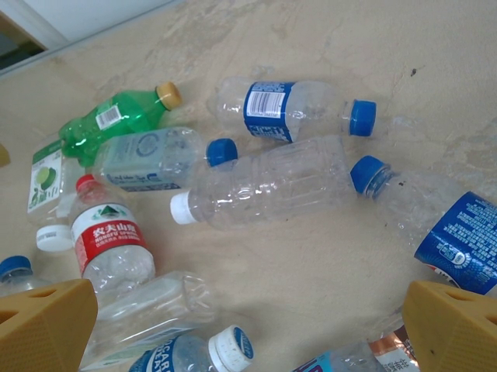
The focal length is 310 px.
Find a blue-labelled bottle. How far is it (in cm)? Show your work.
Position in the image: (446, 222)
Edge pixels: (411, 251), (457, 183)
Span in the image = √((457 - 411)² + (251 - 183)²) = 82 px
True span ≈ 5.3 cm
Distance = focal length × true span / span in the image = 310 × 5.3 / 82 = 20.0 cm
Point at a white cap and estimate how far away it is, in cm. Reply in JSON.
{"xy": [54, 238], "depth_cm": 34.9}
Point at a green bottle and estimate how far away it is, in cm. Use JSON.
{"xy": [133, 111], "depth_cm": 35.3}
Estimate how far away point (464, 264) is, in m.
0.177
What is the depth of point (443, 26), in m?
0.297
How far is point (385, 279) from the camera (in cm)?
23.5
